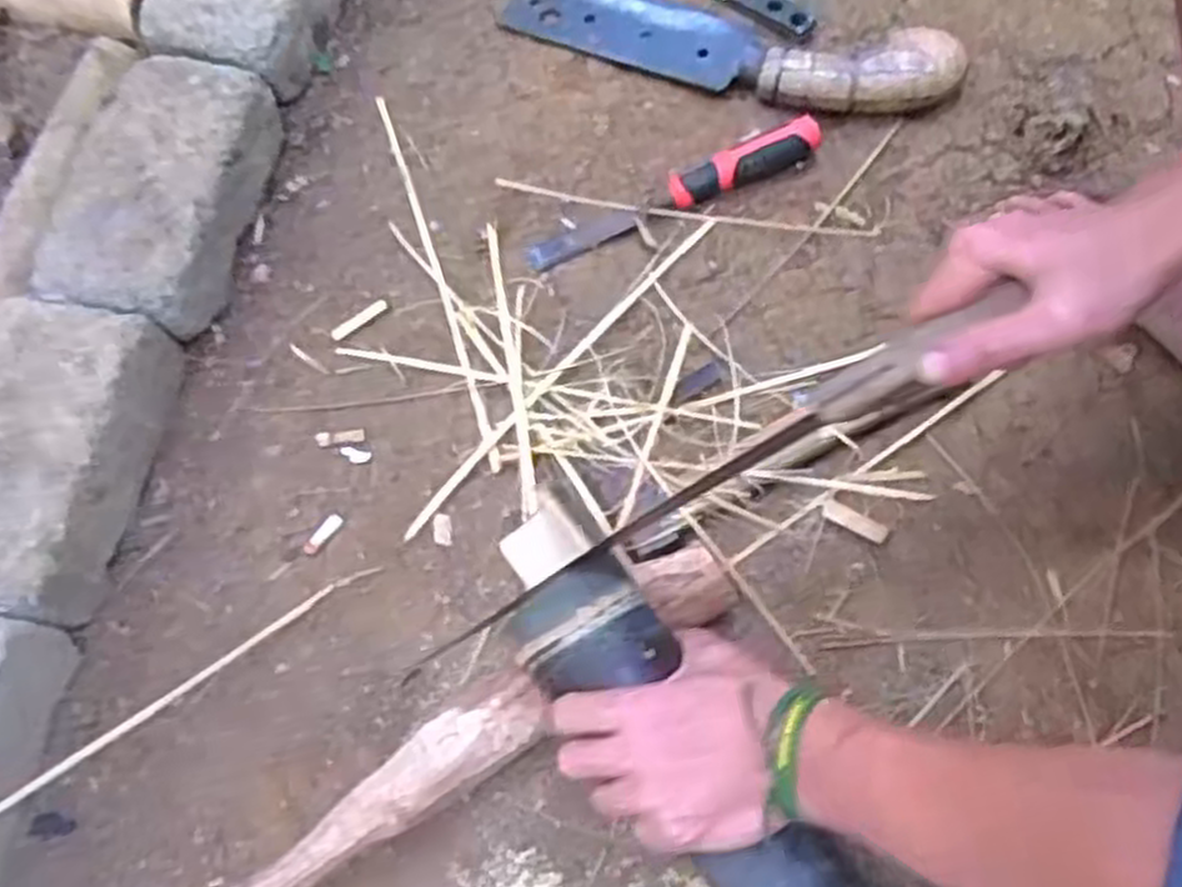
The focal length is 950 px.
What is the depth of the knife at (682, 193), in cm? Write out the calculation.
Edges: (528, 257), (822, 131)
Physical size across the line of sight ≈ 24.1 cm
Apparent size = √((822 − 528)² + (257 − 131)²) = 320 px
Distance = focal length × physical size ÷ apparent size = 950 × 24.1 ÷ 320 = 71.5 cm
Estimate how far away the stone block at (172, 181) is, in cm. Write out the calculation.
Edges: (204, 61), (114, 313)
Physical size across the line of sight ≈ 19.7 cm
Apparent size = √((204 − 114)² + (313 − 61)²) = 268 px
Distance = focal length × physical size ÷ apparent size = 950 × 19.7 ÷ 268 = 69.8 cm
